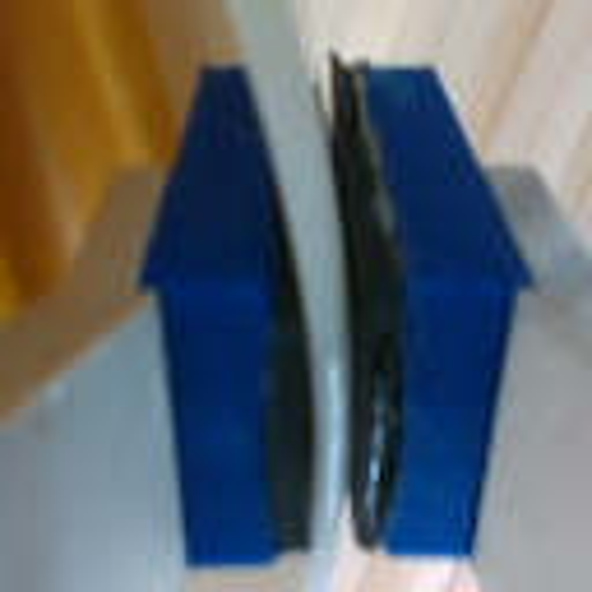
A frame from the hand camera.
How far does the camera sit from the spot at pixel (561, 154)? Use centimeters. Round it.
45 centimeters
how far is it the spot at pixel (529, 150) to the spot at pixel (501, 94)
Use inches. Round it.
2 inches
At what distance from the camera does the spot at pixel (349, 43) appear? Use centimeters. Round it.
39 centimeters
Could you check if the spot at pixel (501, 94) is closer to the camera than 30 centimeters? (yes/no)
no
